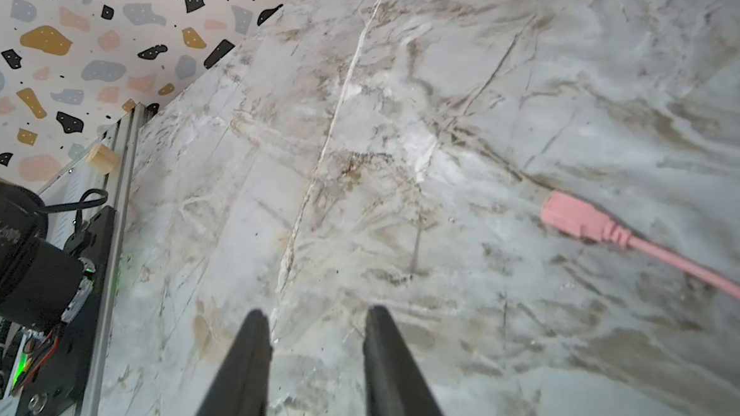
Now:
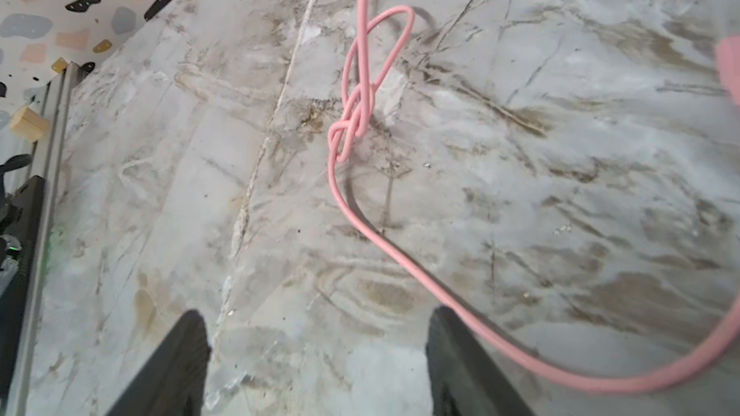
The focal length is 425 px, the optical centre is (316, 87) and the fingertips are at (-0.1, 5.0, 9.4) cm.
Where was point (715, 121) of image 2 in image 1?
[706, 197]
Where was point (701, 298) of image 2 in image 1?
[684, 355]
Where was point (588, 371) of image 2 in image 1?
[583, 413]
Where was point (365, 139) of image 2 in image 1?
[397, 192]
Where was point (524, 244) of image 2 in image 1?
[533, 297]
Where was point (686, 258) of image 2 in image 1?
[672, 319]
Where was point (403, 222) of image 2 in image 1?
[428, 270]
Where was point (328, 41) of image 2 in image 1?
[368, 99]
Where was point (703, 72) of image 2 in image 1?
[699, 151]
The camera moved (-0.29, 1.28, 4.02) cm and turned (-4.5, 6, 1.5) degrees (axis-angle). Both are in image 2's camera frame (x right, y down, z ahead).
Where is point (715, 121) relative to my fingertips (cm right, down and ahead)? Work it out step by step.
Same point in image 1: (706, 197)
Lens distortion: small
Without the rotation = (706, 197) rotated by (4.5, -6, -1.5) degrees = (628, 146)
Shift in x = 628 − 715 = -87 px
Pixels from centre = 628 − 316 = 312 px
Depth = (focal length × move right − pixels from centre × move ahead) / shift = (425 × (-0.29) − 312 × 4.02) / (-87) = (-123.25 − 1254.24) / (-87) = -1377.49 / (-87) = 15.8 cm
Right of the camera = (x − centre x) × depth / focal length = (715 − 316) × 15.8 / 425 = 14.8 cm
Down from the camera = (y − centre y) × depth / focal length = (121 − 87) × 15.8 / 425 = 1.3 cm
Offset = (right, down, depth) − fingertips = (14.8, 1.3, 15.8) − (-0.1, 5.0, 9.4) = (14.9, -3.7, 6.4) cm
Between the fingers? no
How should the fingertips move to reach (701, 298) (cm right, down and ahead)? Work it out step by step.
Same point in image 1: (684, 355)
Lens distortion: small
Without the rotation = (684, 355) rotated by (4.5, -6, -1.5) degrees = (605, 284)
Shift in x = 605 − 701 = -96 px
Pixels from centre = 605 − 316 = 289 px
Depth = (focal length × move right − pixels from centre × move ahead) / shift = (425 × (-0.29) − 289 × 4.02) / (-96) = (-123.25 − 1161.78) / (-96) = -1285.03 / (-96) = 13.4 cm
Right of the camera ≈ 12.2 cm
Down from the camera ≈ 6.2 cm
Offset = (right, down, depth) − fingertips = (12.2, 6.2, 13.4) − (-0.1, 5.0, 9.4) = (12.3, 1.2, 4.0) cm
Between the fingers? no
